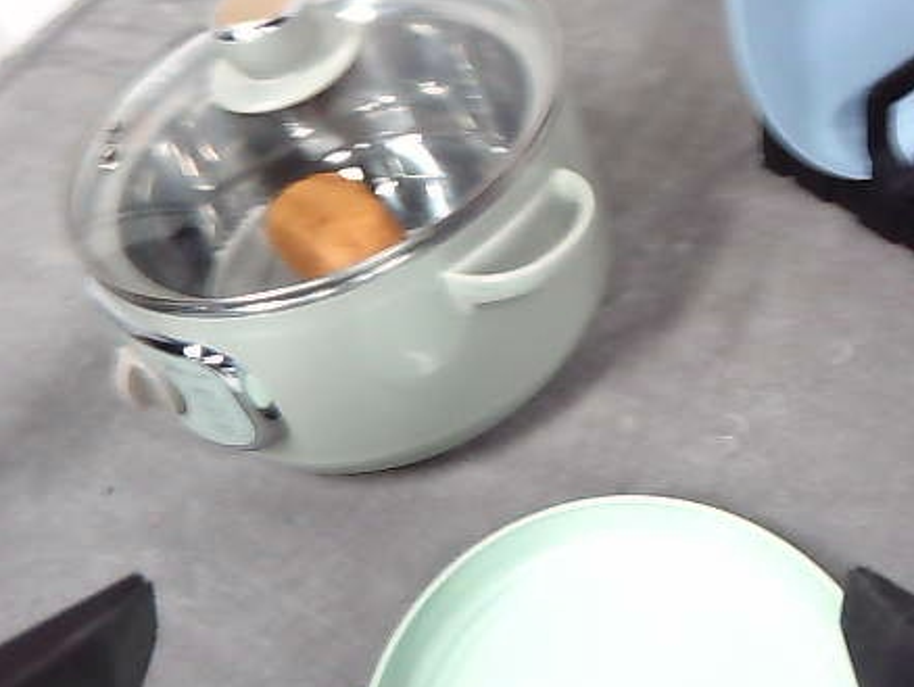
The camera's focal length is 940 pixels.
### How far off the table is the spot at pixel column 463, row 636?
1.5 cm

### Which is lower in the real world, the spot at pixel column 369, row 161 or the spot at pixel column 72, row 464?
the spot at pixel column 72, row 464

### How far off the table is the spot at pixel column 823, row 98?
5.8 cm

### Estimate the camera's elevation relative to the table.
37.3 cm

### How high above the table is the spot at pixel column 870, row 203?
1.6 cm

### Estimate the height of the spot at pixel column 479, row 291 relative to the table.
11.7 cm

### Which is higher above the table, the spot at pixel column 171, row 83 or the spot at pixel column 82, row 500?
the spot at pixel column 171, row 83

